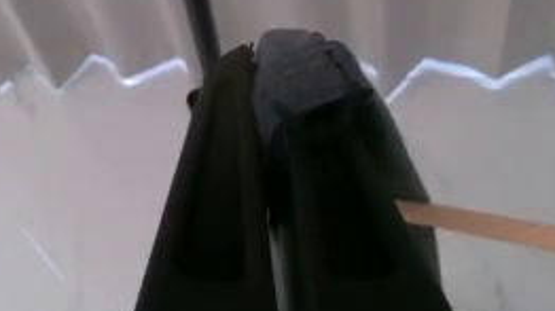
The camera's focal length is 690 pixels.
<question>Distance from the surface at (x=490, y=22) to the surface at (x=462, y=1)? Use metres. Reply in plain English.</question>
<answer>Between the surface at (x=462, y=1) and the surface at (x=490, y=22), the distance is 0.07 m.</answer>
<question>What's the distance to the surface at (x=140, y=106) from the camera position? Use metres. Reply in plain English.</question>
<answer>The surface at (x=140, y=106) has a depth from the camera of 1.60 m.</answer>
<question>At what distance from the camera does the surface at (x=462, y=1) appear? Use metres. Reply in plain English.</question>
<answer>The range from the camera to the surface at (x=462, y=1) is 1.39 m.</answer>
